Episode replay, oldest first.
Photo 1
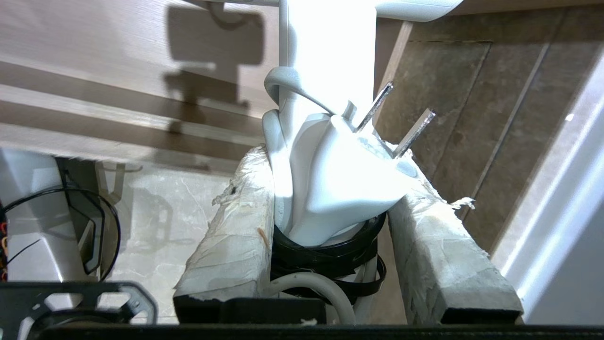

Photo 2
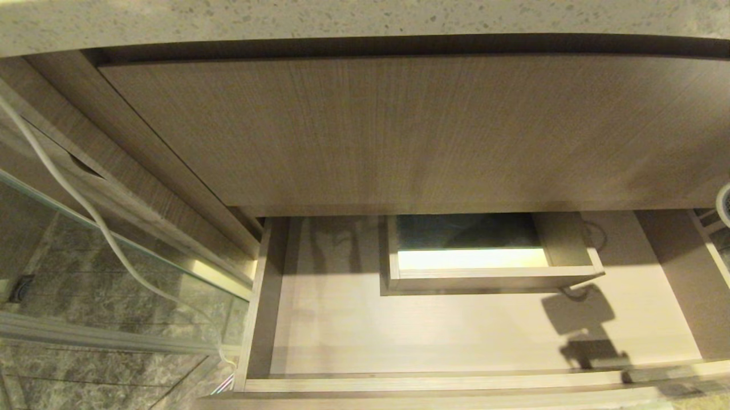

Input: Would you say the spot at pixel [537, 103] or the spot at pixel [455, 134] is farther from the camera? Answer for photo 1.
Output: The spot at pixel [455, 134]
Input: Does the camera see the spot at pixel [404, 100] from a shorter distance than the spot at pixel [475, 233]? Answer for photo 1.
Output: No
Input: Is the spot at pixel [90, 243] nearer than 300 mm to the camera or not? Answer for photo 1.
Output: No
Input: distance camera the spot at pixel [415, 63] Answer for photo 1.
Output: Roughly 570 mm
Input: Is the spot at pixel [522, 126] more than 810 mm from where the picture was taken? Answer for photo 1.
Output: No
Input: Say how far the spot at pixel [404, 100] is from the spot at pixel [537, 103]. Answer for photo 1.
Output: Roughly 237 mm
